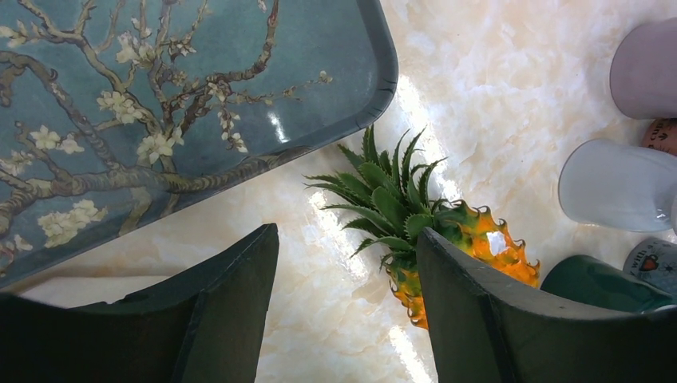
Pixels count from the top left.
Operator: To tow the blossom-patterned tray near (x=168, y=95) toward the nearer side edge of the picture, do you pull it left?
Robot: Yes.
Operator: If this photo were flipped top-to-bottom, would the pineapple near (x=384, y=195) be to the left or right of the green mug near (x=583, y=279)?
Robot: Left.
Operator: Which direction, right or left, must x grow across the image so that the green mug near (x=583, y=279) gets a larger x than the pineapple near (x=384, y=195)?
Robot: Right.
